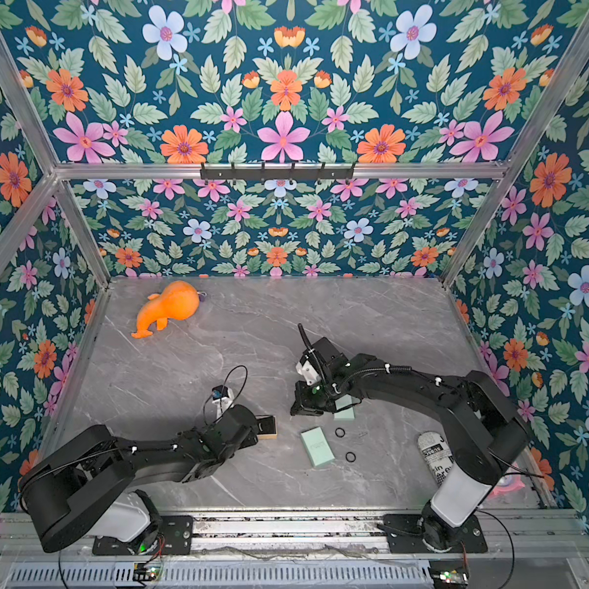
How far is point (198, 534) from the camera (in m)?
0.76
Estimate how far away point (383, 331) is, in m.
1.10
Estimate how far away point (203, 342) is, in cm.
107.0
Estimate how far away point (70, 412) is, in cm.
94.5
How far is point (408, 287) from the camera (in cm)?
120.7
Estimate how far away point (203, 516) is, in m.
0.78
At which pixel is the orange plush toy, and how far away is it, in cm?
(179, 300), 108.3 cm
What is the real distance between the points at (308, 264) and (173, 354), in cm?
53.7
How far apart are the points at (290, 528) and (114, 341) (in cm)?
69.2
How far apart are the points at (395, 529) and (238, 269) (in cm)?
85.0
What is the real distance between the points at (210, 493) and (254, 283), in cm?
65.7
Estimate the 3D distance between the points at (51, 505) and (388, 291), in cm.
107.2
